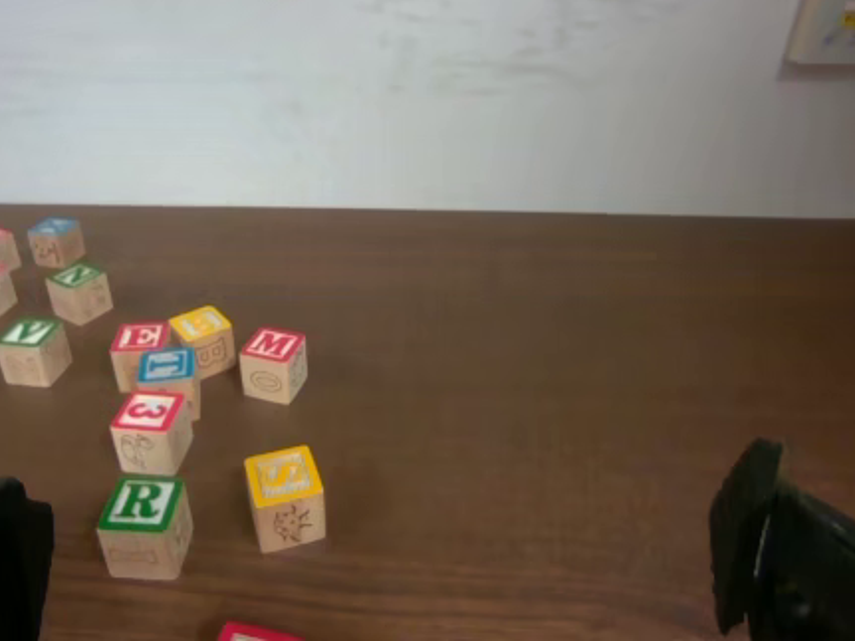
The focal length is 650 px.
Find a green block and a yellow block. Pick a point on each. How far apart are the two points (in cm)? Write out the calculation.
Green block: pixel (143, 501), depth: about 27.7 cm
Yellow block: pixel (284, 481), depth: about 28.6 cm
Difference in the image plane: about 6.0 cm
Depth difference = 28.6 - 27.7 = 0.9 cm
Straight-line distance = sqrt(difference in the image plane^2 + depth difference^2) = sqrt(6.0^2 + 0.9^2) = 6.1 cm
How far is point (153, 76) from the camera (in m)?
0.580
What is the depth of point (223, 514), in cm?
30.8
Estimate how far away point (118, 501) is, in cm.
27.8
